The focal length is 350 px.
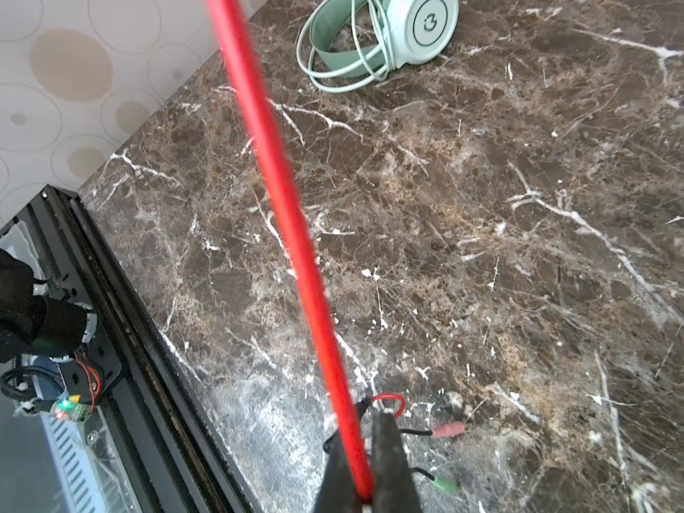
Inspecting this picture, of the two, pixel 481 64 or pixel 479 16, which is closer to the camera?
pixel 481 64

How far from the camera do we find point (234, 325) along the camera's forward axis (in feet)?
1.388

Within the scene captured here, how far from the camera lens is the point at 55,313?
0.443m

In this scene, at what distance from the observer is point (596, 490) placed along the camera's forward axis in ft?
0.861

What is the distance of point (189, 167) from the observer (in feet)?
1.791

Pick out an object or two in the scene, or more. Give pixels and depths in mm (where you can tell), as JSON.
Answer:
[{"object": "green plug", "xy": [444, 484], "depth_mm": 299}, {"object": "pink plug", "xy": [449, 430], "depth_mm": 309}, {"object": "mint green headphones", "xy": [388, 16], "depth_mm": 405}, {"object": "cable", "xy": [280, 184]}]

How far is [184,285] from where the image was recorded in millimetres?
469

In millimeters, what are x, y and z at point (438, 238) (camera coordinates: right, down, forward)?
(105, -19, 371)

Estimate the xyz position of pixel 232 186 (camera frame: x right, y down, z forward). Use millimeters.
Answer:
(-150, -93, 501)

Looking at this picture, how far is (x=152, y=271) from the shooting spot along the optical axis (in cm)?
49.7

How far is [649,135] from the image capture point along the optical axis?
1.081 ft

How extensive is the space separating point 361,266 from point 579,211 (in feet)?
0.748

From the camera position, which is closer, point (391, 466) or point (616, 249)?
point (391, 466)

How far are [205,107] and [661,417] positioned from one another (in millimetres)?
668

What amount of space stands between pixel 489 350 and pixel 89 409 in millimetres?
440

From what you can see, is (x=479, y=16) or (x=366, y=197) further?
(x=479, y=16)

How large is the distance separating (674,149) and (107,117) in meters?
0.827

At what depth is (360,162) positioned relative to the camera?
1.446 ft
